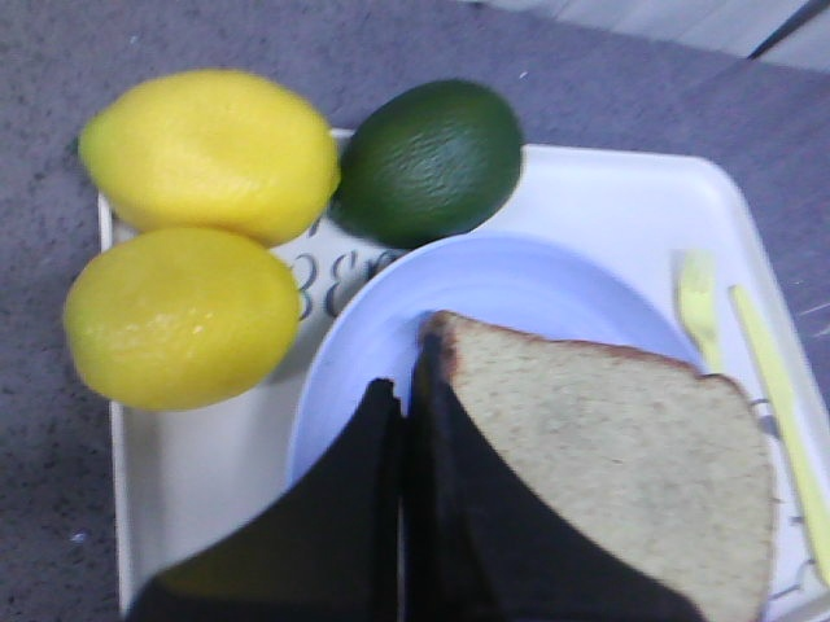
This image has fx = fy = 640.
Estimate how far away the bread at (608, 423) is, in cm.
24.6
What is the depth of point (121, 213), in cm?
21.1
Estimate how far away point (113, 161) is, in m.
0.193
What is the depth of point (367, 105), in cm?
31.1
